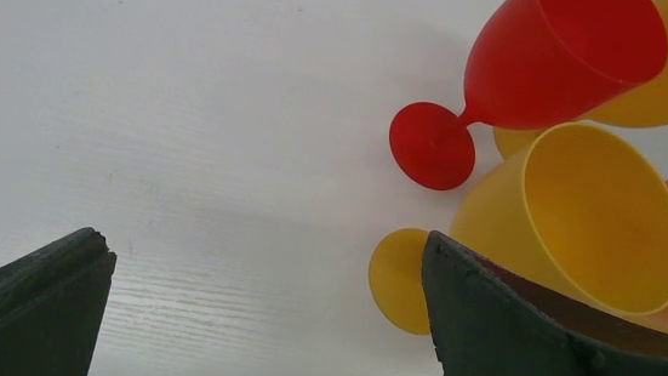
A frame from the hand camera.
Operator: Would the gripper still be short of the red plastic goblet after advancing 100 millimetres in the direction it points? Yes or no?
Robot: Yes.
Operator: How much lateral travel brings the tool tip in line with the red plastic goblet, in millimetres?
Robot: right: 132
